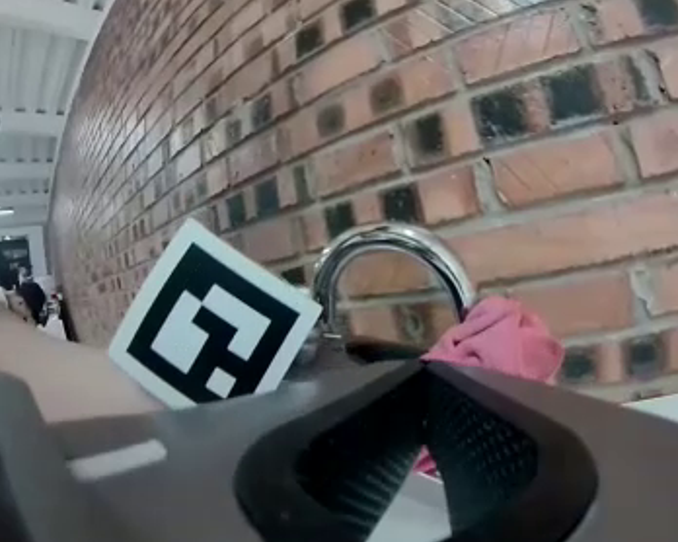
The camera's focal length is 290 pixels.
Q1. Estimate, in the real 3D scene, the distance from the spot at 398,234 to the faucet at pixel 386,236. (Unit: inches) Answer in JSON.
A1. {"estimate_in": 0.3}

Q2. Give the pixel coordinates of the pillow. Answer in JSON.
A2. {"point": null}

